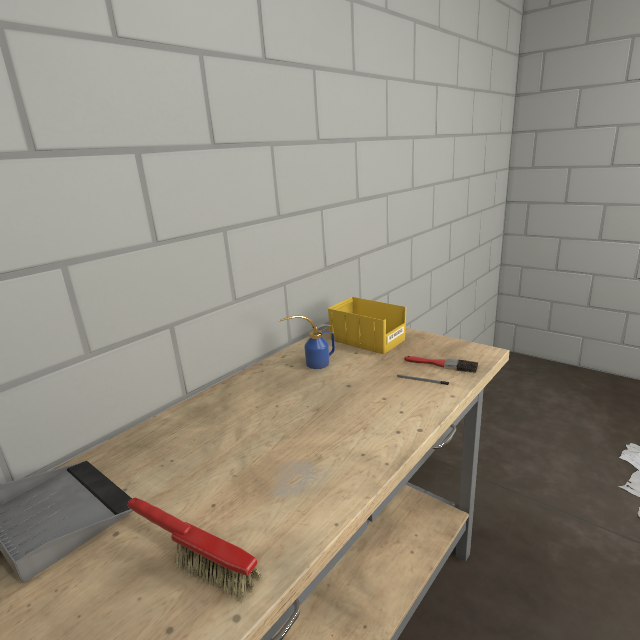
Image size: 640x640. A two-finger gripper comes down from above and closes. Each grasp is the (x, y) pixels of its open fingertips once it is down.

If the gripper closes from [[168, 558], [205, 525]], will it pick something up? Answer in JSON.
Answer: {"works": true}

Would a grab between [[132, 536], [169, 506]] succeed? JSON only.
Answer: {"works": false, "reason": "off_balance"}

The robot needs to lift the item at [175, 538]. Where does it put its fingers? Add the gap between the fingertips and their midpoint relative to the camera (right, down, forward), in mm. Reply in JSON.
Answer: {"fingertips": [[174, 559], [205, 526]], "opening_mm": 76, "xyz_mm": [-221, 380, 759]}

